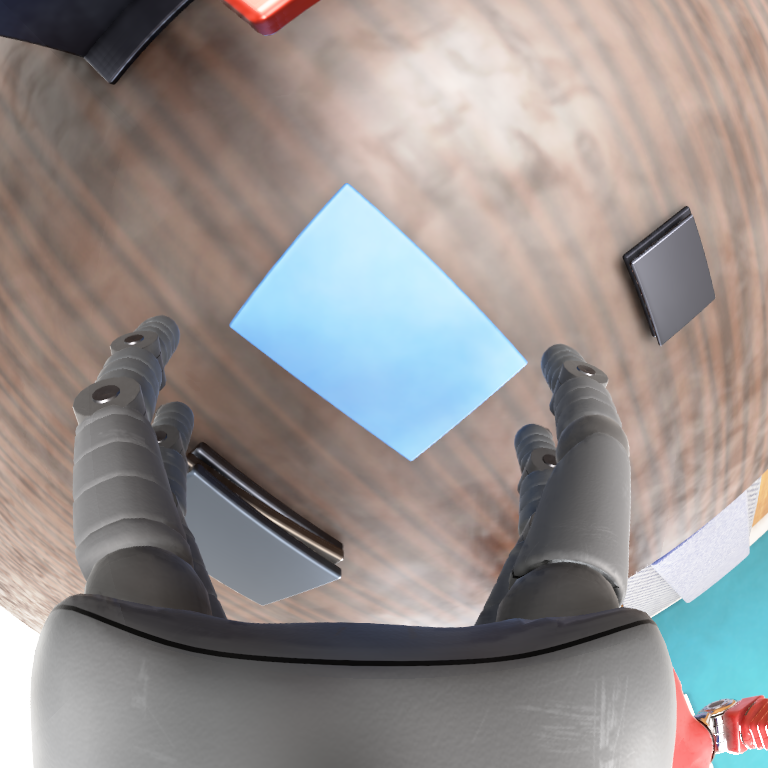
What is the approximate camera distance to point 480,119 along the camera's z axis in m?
0.134

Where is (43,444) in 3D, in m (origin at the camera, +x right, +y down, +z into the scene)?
(-0.275, 0.049, 0.213)

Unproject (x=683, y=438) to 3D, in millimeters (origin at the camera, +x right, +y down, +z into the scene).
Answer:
(242, 44, 234)

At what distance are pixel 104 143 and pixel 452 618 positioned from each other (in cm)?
47.9

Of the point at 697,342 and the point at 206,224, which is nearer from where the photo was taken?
the point at 206,224

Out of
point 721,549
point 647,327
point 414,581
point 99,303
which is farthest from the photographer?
point 721,549

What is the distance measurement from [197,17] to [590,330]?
0.858 feet

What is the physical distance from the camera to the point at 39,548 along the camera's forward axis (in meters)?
0.292

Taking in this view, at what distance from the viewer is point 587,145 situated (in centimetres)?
13.8

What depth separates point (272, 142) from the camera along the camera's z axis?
13.7 cm

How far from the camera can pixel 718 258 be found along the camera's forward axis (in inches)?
6.43

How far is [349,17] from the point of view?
10.8 centimetres

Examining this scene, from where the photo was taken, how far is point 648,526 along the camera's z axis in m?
0.290

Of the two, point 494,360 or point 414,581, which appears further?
point 414,581

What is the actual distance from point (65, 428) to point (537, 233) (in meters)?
0.329

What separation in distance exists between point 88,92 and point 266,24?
0.185m

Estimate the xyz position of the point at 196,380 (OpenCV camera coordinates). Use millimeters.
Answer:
(-105, -2, 192)

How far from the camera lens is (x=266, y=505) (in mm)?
224

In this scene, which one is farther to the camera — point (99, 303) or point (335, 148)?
point (99, 303)

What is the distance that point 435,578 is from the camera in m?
0.295

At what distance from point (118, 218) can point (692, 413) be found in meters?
0.397

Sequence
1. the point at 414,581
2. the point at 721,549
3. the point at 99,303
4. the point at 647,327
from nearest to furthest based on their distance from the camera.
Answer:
the point at 99,303 → the point at 647,327 → the point at 414,581 → the point at 721,549

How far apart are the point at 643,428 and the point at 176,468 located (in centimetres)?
28.0
